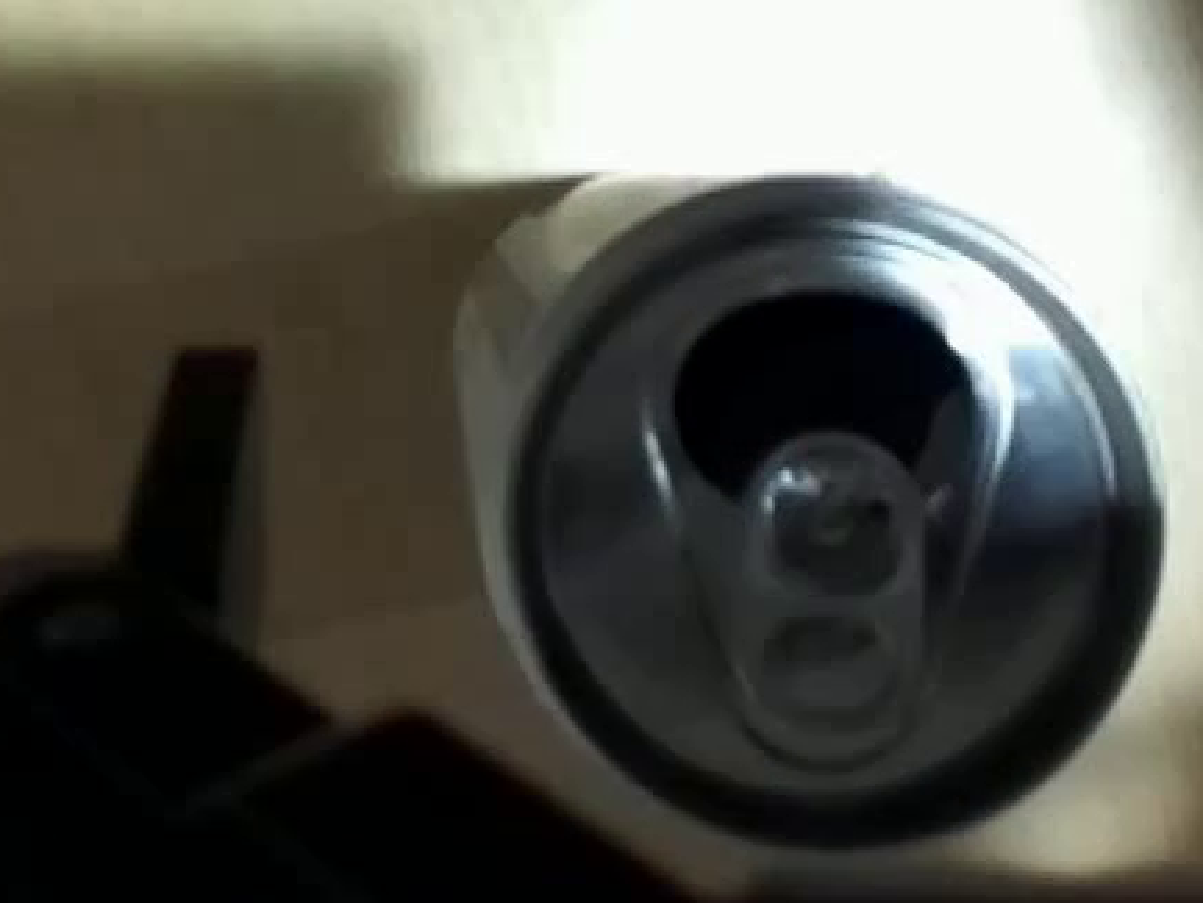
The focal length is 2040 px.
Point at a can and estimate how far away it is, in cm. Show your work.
Pixel: (798, 407)
Edge pixels: (476, 512), (1159, 512)
Apparent size = 1159 - 476 = 683 px
Actual size: about 5.6 cm
Depth = focal length * actual size / apparent size = 2040 * 5.6 / 683 = 16.7 cm
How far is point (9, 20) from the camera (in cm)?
30.7
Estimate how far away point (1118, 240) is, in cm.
31.2
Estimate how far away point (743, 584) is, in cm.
16.3
